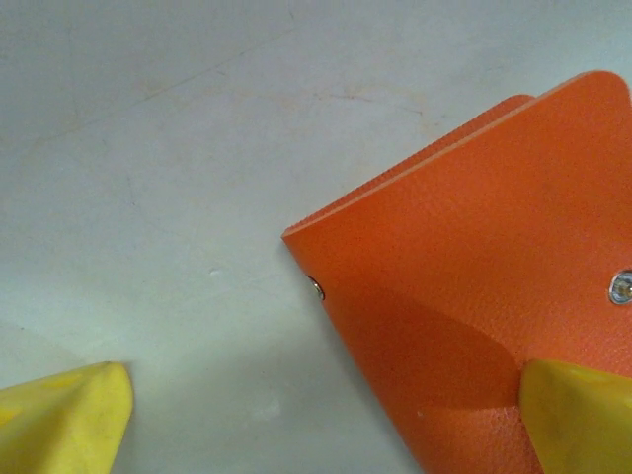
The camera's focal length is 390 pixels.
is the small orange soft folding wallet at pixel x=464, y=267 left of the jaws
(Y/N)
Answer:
N
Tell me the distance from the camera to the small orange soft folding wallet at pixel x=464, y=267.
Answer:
8.3 centimeters
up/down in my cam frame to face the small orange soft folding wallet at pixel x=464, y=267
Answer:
up
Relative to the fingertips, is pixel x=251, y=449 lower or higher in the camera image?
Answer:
lower
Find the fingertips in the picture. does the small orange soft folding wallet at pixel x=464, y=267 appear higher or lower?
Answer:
higher
